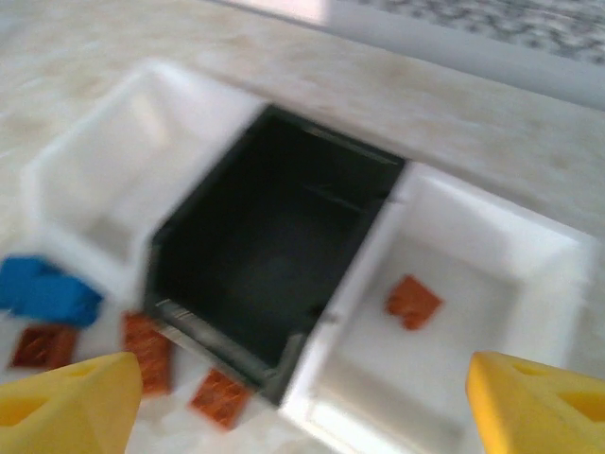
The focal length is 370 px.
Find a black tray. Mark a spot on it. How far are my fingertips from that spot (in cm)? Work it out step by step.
Where the fingertips would meet: at (305, 371), depth ~ 9.3 cm
Black tray: at (266, 256), depth ~ 30.9 cm
Forward = object depth - fingertip depth = 30.9 - 9.3 = 21.6 cm
Right of the fingertips ~ -3.1 cm
Down from the fingertips ~ -1.4 cm
Straight-line distance = sqrt(forward**2 + right**2 + down**2) = sqrt(21.6**2 + (-3.1)**2 + (-1.4)**2) = 21.9 cm
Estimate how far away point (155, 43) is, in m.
0.453
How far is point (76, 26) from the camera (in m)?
0.478
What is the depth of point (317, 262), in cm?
30.4
